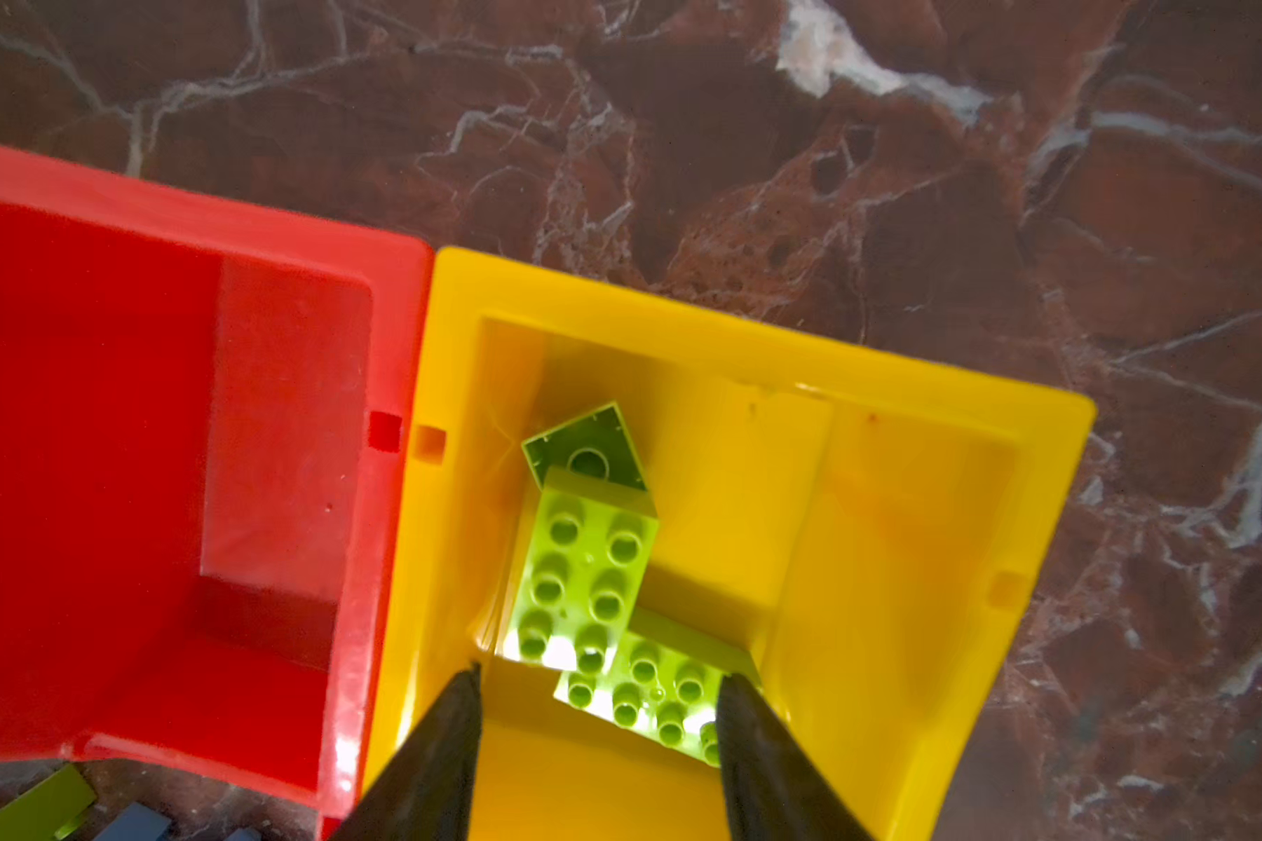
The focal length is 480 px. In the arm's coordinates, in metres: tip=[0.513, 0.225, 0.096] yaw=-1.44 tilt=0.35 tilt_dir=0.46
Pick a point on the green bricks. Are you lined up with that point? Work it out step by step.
Green bricks: at (586, 568)
Where the gripper would land: (603, 598)
Offset right in the picture ≈ -0.005 m
Offset up in the picture ≈ 0.007 m
Picture right, in the arm's axes = (cos(yaw), sin(yaw)) = (cos(-1.44), sin(-1.44)) = (0.130, -0.991)
Picture up, in the arm's axes = (-sin(yaw), cos(yaw)) = (0.991, 0.130)
Move = offset right · picture right + offset up · picture up = -0.005 · (0.130, -0.991) + 0.007 · (0.991, 0.130) = (0.006, 0.006) m
Goal = tip + move = (0.513, 0.225) + (0.006, 0.006) = (0.519, 0.231) m
Distance to move = √(0.006² + 0.006²) = 0.008 m
Lined up (within 0.02 m)? 0.008 < 0.02, so yes
